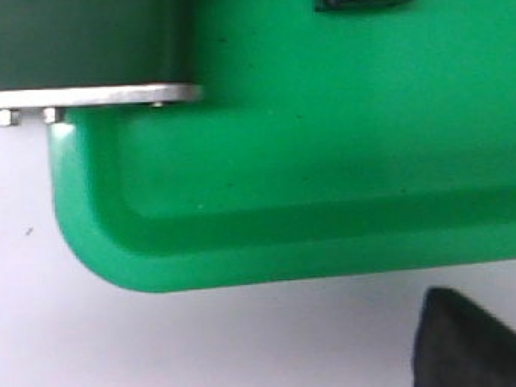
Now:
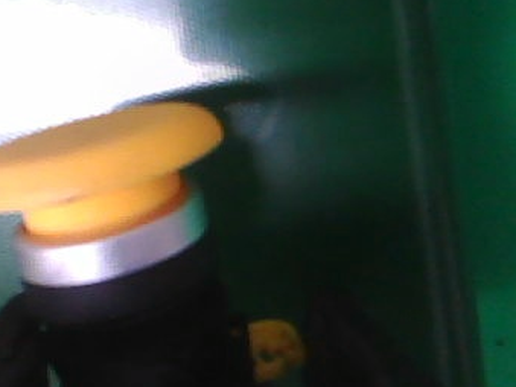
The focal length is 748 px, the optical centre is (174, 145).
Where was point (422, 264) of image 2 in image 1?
out of view
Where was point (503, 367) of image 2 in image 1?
[225, 62]
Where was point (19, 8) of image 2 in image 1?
out of view
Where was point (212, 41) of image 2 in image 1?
out of view
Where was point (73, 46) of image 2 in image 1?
out of view
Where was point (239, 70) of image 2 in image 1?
out of view
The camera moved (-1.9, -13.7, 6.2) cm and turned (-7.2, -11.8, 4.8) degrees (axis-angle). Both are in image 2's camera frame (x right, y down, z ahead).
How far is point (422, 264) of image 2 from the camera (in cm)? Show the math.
Match in image 1: out of view, so can't triangulate
Estimated depth ≈ 15.1 cm
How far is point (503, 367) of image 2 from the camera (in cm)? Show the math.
Match in image 1: (225, 62)
Lens distortion: small
Without the rotation = (225, 62) rotated by (7.2, 11.8, -4.8) degrees = (376, -51)
Parallax in y = -51 - 367 = -418 px
Pixels from centre = -51 - 145 = -196 px
Depth = (focal length × move down - pixels from centre × move ahead) / parallax = (748 × (-13.7) - (-196) × 6.2) / (-418) = (-10247.6 - (-1215.2)) / (-418) = -9032.4 / (-418) = 21.6 cm
